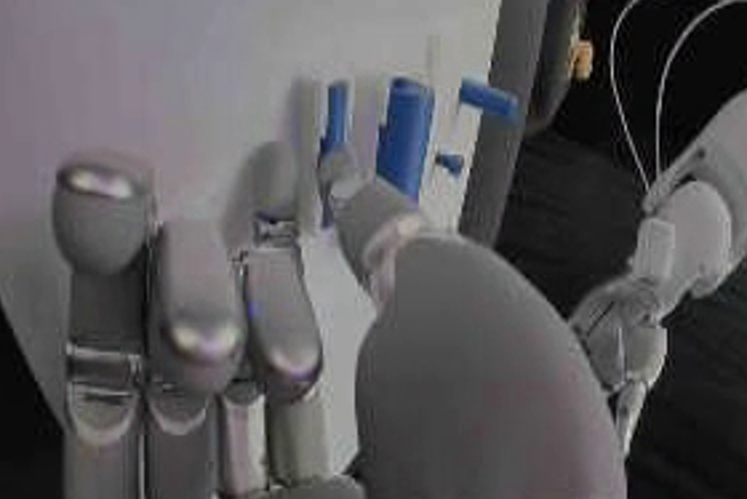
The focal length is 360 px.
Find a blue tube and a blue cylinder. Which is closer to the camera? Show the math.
Blue tube: pixel (486, 100), depth ≈ 22.6 cm
Blue cylinder: pixel (401, 142), depth ≈ 15.6 cm
Comparison: 15.6 < 22.6
Closer: blue cylinder
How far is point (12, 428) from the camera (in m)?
0.089
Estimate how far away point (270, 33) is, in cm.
11.8
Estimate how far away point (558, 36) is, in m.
1.061
